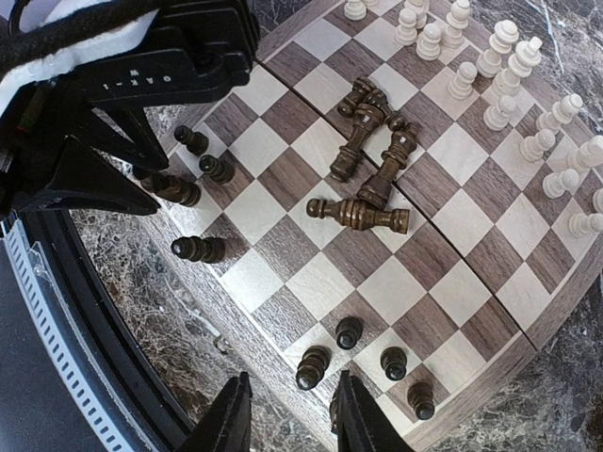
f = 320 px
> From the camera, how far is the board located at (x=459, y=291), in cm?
16.9 cm
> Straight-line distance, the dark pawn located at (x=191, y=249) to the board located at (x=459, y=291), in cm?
15.4 cm
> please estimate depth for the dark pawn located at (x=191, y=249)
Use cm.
17.0 cm
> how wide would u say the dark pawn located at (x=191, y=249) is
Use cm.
1.4 cm
